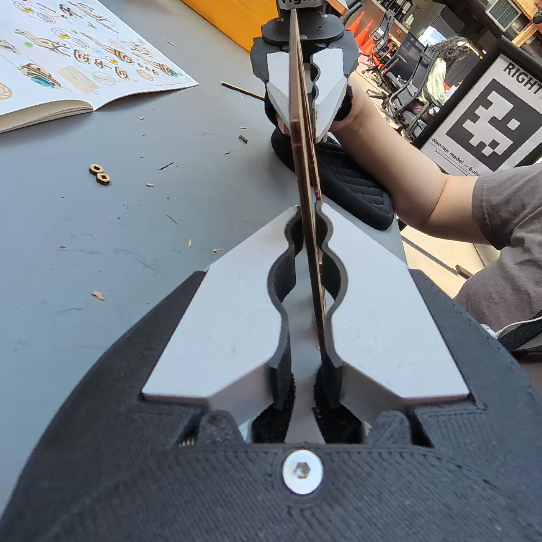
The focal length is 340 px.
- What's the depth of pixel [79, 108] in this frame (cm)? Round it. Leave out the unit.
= 24
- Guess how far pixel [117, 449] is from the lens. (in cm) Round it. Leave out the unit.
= 6
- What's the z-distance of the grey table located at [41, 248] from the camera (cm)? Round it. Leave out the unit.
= 18
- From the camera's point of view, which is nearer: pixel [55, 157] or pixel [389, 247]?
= pixel [55, 157]
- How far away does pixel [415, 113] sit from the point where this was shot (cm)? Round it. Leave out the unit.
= 309
